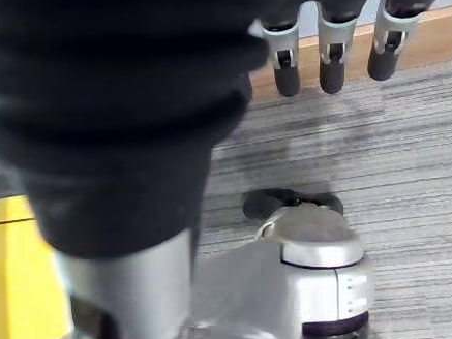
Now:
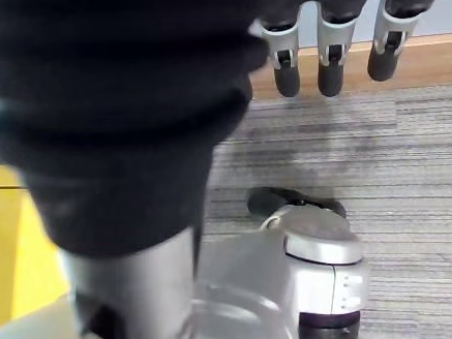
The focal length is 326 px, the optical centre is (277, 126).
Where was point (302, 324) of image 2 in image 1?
[308, 334]
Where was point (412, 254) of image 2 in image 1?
[413, 239]
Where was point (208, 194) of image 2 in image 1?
[201, 204]
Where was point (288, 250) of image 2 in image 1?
[285, 258]
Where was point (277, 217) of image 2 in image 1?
[272, 223]
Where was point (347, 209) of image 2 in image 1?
[343, 202]
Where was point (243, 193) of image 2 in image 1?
[238, 198]
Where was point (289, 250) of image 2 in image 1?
[286, 258]
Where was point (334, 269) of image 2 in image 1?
[336, 272]
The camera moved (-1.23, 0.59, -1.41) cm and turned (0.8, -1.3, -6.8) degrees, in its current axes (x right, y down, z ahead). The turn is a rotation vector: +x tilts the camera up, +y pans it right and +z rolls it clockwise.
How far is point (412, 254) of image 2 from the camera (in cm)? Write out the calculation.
Match in image 1: (413, 239)
Lens distortion: small
With the camera's turn undone = (413, 239) rotated by (-0.8, 1.3, 6.8) degrees = (408, 261)
Disparity in y = 261 - 254 = 7 px, too small to triangulate
Depth by eye ≈ 56.3 cm
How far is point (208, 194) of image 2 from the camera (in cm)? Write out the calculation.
Match in image 1: (201, 204)
Lens distortion: small
With the camera's turn undone = (201, 204) rotated by (-0.8, 1.3, 6.8) degrees = (200, 199)
Disparity in x = 200 - 208 = -8 px, too small to triangulate
Depth by eye ≈ 61.3 cm
